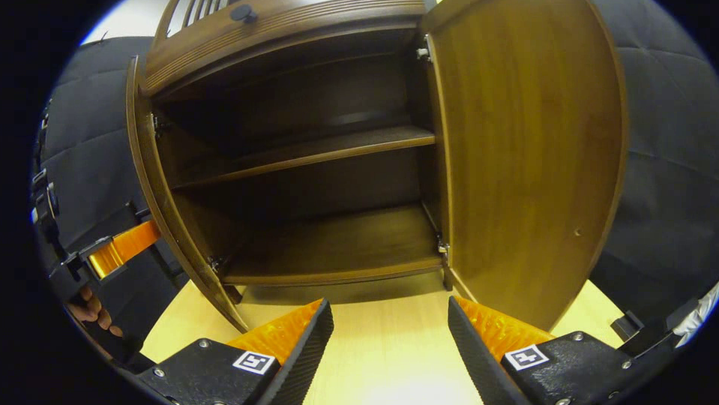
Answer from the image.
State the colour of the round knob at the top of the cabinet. The round knob is black.
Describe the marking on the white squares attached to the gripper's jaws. The white squares carry black, blocky marker patterns.
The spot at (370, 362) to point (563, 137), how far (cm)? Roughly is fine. Point (563, 137) lies at a distance from the spot at (370, 362) of about 25 cm.
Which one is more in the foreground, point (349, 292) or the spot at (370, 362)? Point (349, 292) and the spot at (370, 362) differ in depth, and the closer of them is the spot at (370, 362).
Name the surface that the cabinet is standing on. A light wooden tabletop
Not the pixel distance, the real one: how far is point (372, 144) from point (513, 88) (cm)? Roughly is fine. The distance from point (372, 144) to point (513, 88) is 13 cm.
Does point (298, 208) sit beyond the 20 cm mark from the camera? Yes
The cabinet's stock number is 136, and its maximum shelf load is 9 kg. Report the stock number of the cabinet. The cabinet's stock number is 136.
